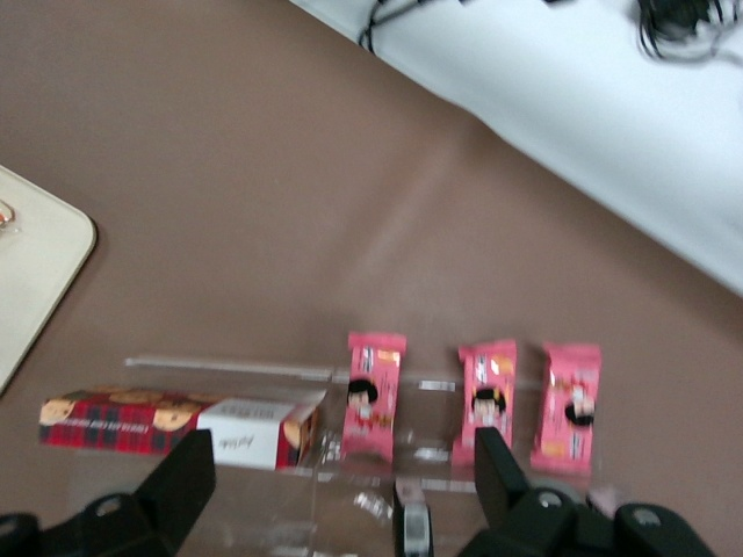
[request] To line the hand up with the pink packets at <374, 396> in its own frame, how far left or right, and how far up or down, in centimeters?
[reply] right by 0.6 cm; down by 9.6 cm
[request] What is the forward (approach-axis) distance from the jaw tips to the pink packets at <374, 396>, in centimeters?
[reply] 27.0 cm
